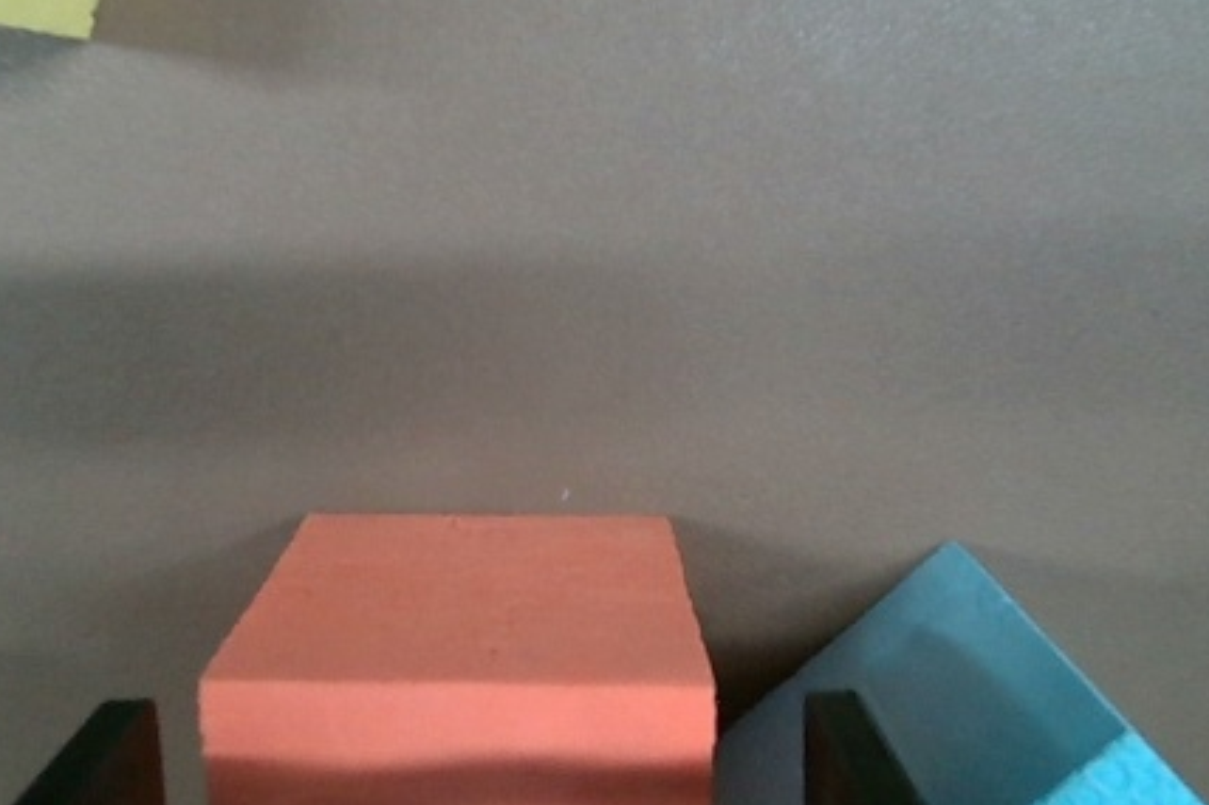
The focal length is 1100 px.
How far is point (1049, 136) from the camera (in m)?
0.174
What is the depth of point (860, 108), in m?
0.174
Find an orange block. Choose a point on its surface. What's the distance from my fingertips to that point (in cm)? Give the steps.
Where the fingertips would meet: at (485, 710), depth ≈ 16.4 cm
Orange block: at (459, 710), depth ≈ 12.5 cm
Ahead = object depth - fingertip depth = 12.5 - 16.4 = -3.9 cm
Right of the fingertips ≈ 0.0 cm
Down from the fingertips ≈ -1.4 cm
Distance = √(ahead² + right² + down²) = √((-3.9)² + 0.0² + (-1.4)²) = 4.1 cm
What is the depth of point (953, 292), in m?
0.178
